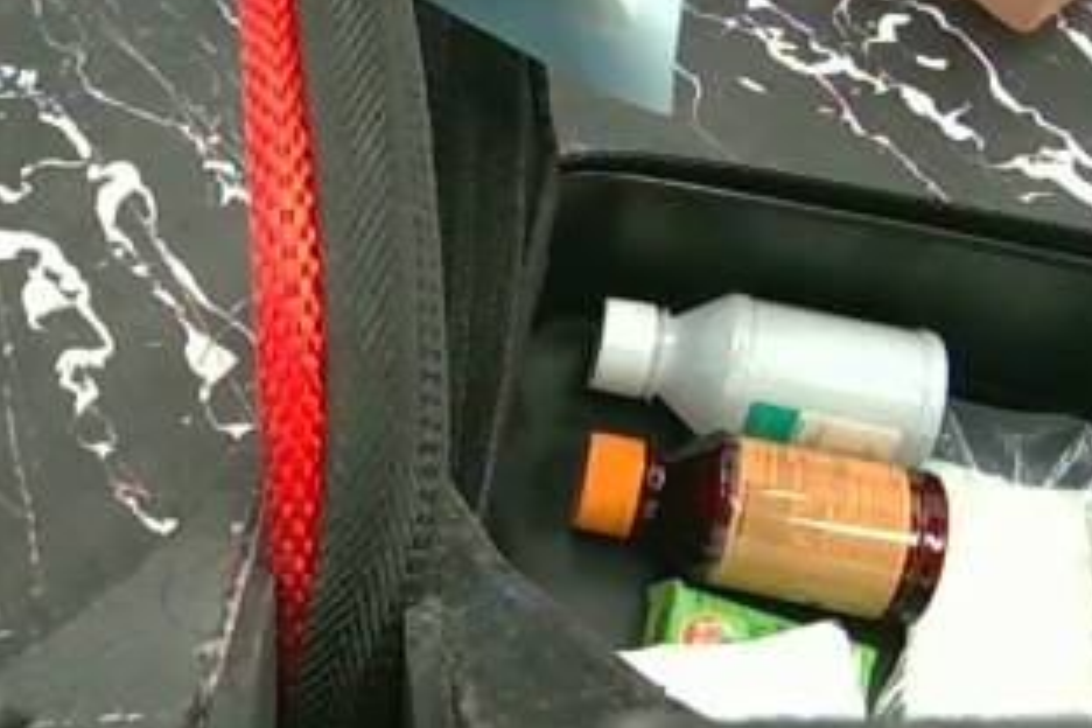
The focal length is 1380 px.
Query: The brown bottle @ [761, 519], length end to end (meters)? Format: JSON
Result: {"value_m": 0.101}
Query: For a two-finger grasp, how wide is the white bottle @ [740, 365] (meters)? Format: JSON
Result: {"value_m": 0.039}
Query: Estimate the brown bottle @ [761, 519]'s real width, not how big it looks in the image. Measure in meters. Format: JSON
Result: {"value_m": 0.042}
